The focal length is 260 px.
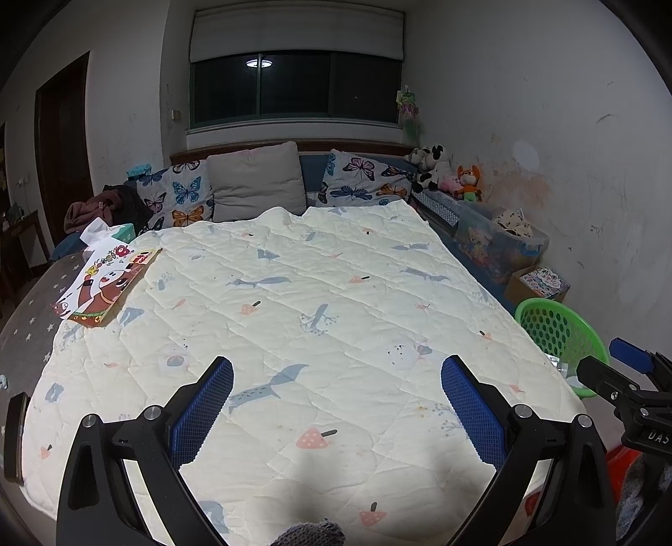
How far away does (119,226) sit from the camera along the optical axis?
502mm

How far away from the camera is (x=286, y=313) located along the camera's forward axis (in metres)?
0.35

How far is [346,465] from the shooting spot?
0.19 metres

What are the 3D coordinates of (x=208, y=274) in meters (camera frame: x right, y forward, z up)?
(-0.225, 0.423, 0.021)

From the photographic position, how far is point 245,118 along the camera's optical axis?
1.96 meters

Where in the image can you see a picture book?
(105, 286)

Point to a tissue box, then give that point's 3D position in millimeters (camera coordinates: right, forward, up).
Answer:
[122, 231], at (-556, 496, 142)

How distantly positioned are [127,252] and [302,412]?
0.54 metres

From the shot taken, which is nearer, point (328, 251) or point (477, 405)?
point (477, 405)

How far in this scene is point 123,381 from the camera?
0.23 meters

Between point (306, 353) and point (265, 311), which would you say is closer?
point (306, 353)

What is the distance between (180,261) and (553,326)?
0.85 meters

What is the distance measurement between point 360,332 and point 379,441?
147mm

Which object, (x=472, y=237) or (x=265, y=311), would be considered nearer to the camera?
(x=265, y=311)

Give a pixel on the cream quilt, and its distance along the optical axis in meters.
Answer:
(294,303), 0.368 meters

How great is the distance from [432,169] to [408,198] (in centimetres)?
28.1

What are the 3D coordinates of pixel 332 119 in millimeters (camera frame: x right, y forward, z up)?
(-21, 2048, 1546)

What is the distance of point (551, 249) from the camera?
875 millimetres

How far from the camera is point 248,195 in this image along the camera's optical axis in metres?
1.46

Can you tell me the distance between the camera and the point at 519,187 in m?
1.01
